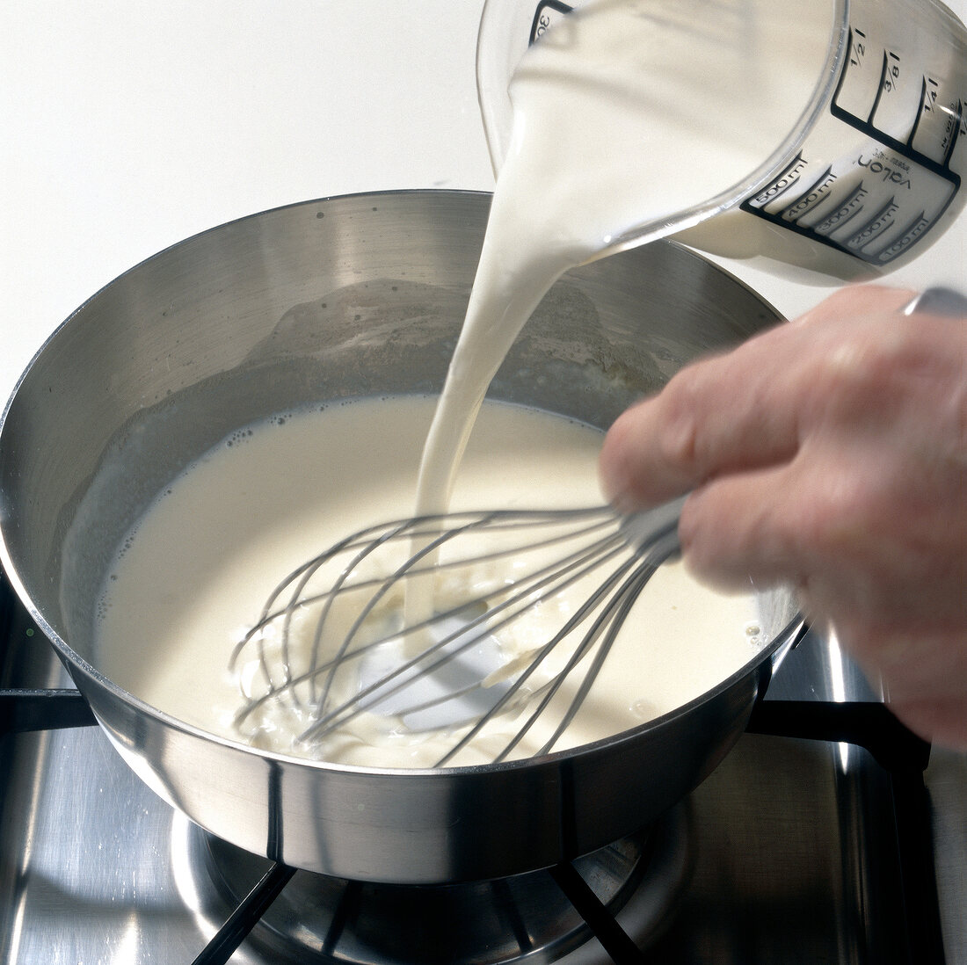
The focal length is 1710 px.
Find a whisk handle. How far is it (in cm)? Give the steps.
Position in the image: (655, 528)
Endpoints: (628, 541), (687, 497)
Size in pixels = sqrt((687 - 628)^2 + (541 - 497)^2) = 74 px
Physical size ≈ 1.8 cm
Distance = focal length * physical size / size in pixels = 1710 * 1.8 / 74 = 41.6 cm
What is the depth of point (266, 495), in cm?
60.0
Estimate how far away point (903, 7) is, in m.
0.437
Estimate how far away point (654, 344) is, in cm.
56.8
